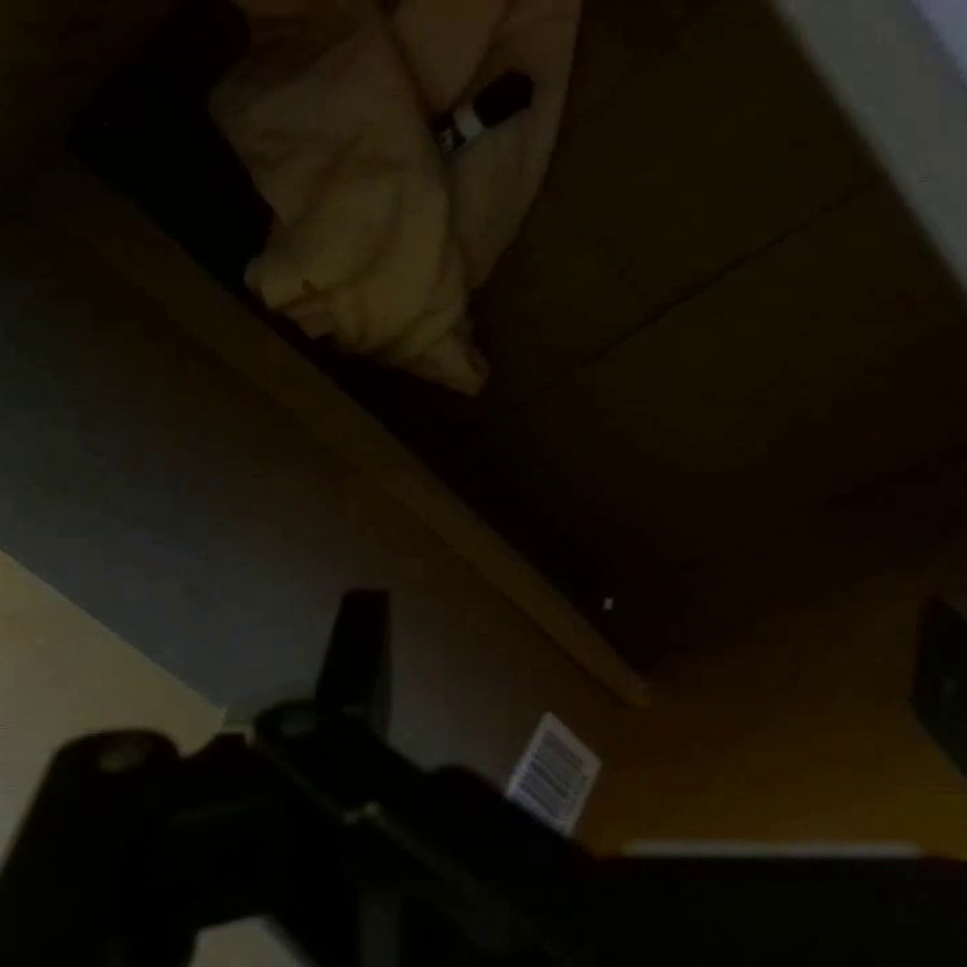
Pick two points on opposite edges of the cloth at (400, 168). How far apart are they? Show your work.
Actual size ≈ 16.6 cm
Edge pixels: (217, 125), (533, 200)
Size in pixels = √((533 - 217)² + (200 - 125)²) = 325 px
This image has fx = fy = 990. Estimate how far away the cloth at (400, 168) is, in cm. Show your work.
Depth = focal length · actual size / size in pixels = 990 · 16.6 / 325 = 50.6 cm
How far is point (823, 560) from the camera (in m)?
0.619
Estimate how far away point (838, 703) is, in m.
0.528
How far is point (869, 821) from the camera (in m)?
0.464
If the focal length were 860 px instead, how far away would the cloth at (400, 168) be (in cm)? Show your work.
Depth = focal length · actual size / size in pixels = 860 · 16.6 / 325 = 43.9 cm
